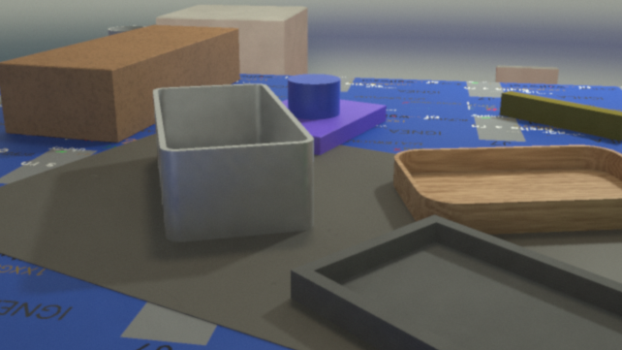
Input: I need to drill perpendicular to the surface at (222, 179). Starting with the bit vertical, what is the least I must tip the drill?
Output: 90 deg
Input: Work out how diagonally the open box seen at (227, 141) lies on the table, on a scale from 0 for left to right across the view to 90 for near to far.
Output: 76 deg
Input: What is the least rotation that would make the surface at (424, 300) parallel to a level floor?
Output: 0 deg
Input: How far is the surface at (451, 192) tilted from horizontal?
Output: 0 deg
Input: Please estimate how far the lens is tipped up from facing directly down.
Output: 71 deg
